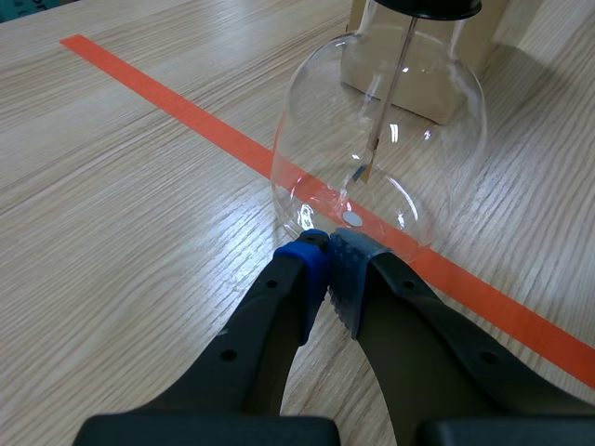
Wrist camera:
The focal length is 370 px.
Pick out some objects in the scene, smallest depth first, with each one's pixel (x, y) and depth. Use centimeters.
orange tape strip: [549, 341]; 17.0 cm
clear glass flask: [310, 85]; 28.5 cm

